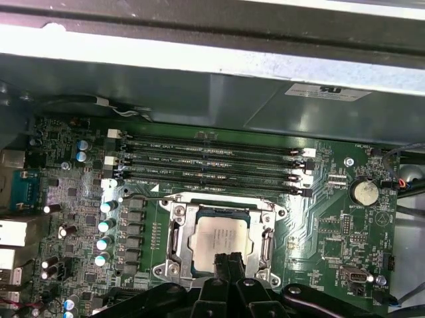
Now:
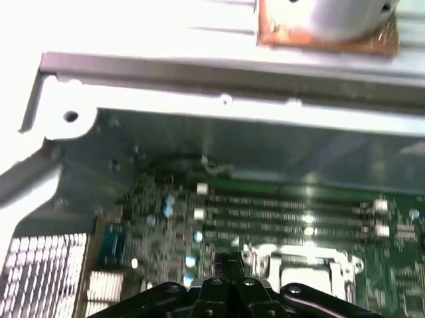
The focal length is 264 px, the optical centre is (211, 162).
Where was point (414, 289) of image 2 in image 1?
[335, 235]
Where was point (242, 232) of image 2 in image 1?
[162, 180]
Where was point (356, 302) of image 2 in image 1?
[275, 247]
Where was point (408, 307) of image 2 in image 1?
[326, 251]
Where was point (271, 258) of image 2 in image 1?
[189, 205]
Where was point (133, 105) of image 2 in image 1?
out of view
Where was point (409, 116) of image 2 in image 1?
[216, 45]
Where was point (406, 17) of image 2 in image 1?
out of view
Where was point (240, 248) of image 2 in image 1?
[160, 196]
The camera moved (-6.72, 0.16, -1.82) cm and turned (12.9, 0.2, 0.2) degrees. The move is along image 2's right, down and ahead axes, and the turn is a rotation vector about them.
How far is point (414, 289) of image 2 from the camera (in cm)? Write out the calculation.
Same point in image 1: (335, 235)
Lens distortion: small
Without the rotation = (335, 235) rotated by (-12.9, -0.2, -0.2) degrees = (346, 304)
Parallax in x = 346 - 414 = -68 px
Pixels from centre = 346 - 211 = 135 px
Depth = (focal length · move right - pixels from centre · move ahead) / parallax = (264 · (-6.72) - 135 · (-1.82)) / (-68) = (-1774.08 - (-245.7)) / (-68) = -1528.38 / (-68) = 22.5 cm
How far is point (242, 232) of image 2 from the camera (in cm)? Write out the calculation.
Same point in image 1: (162, 180)
Lens distortion: small
Without the rotation = (162, 180) rotated by (-12.9, -0.2, -0.2) degrees = (159, 242)
Parallax in x = 159 - 242 = -83 px
Pixels from centre = 159 - 211 = -52 px
Depth = (focal length · move right - pixels from centre · move ahead) / parallax = (264 · (-6.72) - (-52) · (-1.82)) / (-83) = (-1774.08 - 94.64) / (-83) = -1868.72 / (-83) = 22.5 cm
